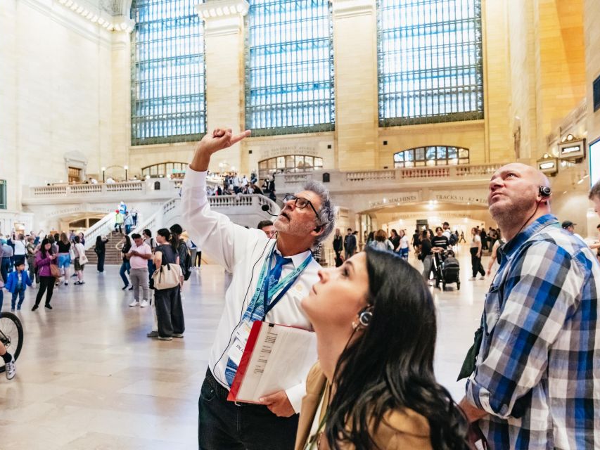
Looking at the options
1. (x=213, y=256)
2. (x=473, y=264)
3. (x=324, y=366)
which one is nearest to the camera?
(x=324, y=366)

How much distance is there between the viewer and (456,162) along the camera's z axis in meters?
31.2

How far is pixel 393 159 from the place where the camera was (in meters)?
31.6

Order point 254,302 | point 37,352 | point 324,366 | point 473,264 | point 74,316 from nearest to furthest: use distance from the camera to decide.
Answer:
point 324,366 < point 254,302 < point 37,352 < point 74,316 < point 473,264

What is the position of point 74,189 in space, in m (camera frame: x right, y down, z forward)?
(-13.05, -2.06, 28.00)

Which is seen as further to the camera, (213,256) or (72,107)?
(72,107)

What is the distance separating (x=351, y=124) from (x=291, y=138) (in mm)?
4430

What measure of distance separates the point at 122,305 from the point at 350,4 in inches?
1093

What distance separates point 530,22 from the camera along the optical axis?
56.0ft

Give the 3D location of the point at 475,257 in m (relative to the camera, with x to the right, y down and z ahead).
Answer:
(4.98, 0.93, 13.49)

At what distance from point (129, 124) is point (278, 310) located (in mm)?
37584

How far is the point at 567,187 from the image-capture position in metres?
15.2

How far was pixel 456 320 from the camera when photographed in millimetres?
7382

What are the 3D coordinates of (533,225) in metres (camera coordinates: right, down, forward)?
(0.83, 0.00, 1.67)

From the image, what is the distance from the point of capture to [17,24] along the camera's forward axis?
2815cm

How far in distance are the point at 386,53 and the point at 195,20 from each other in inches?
566

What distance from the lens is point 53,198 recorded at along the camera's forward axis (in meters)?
27.9

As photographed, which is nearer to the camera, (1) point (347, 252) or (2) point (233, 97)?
(1) point (347, 252)

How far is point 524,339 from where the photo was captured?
4.67 feet

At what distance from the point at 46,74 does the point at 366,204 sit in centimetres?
2177

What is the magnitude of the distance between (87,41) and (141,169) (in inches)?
375

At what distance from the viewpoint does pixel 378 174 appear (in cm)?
2430

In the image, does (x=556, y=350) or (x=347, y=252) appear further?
(x=347, y=252)
